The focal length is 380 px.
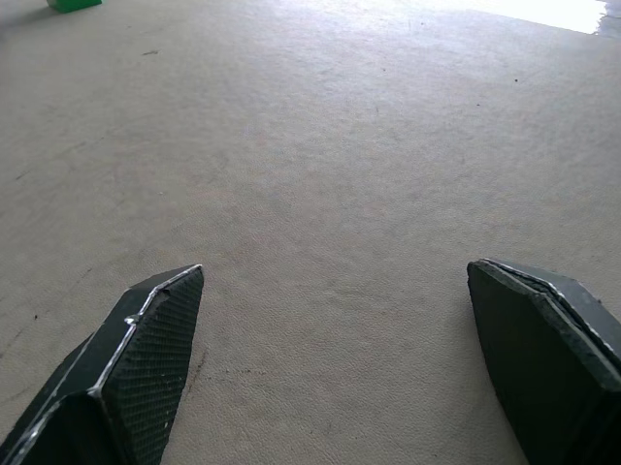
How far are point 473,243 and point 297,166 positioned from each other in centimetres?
6.6

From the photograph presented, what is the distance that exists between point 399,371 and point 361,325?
1.5 cm

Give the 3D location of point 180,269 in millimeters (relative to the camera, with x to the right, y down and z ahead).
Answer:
(-29, 9, 91)

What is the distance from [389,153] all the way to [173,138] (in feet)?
0.296

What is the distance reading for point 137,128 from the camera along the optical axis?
170mm

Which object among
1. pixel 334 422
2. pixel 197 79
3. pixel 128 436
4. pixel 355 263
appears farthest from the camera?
pixel 197 79

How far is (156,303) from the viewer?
7.4 centimetres

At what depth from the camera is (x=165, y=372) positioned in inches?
2.96

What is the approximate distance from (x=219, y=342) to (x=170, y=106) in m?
0.128

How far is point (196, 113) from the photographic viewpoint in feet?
0.571

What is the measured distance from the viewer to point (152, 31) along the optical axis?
25.2cm

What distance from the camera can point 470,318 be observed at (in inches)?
3.86

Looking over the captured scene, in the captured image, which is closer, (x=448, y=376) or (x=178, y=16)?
(x=448, y=376)

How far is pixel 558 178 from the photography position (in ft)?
0.423

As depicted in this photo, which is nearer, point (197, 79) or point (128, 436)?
point (128, 436)

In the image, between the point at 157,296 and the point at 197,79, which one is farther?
the point at 197,79

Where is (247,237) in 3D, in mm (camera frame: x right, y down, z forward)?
(-18, 2, 122)

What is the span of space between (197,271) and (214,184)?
0.170 feet

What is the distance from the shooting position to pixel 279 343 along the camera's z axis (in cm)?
9.7

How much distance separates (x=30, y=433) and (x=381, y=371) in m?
0.068

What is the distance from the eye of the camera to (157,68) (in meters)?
0.212

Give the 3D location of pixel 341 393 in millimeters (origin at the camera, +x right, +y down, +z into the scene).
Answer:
(8, 38, 88)

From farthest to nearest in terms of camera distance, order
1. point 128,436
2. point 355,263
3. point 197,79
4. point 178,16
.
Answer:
point 178,16
point 197,79
point 355,263
point 128,436
